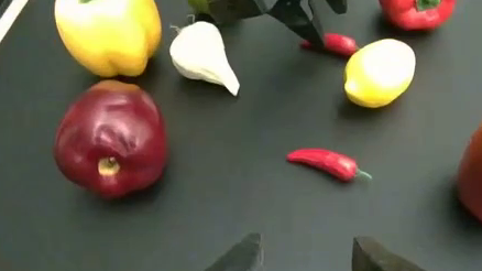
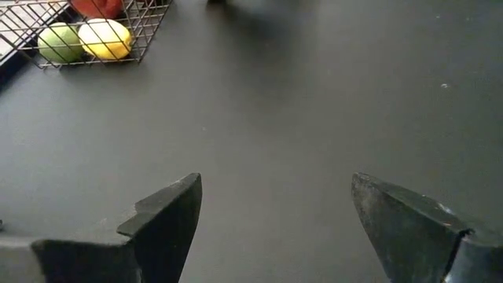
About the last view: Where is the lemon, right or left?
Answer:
left
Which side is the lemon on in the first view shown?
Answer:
right
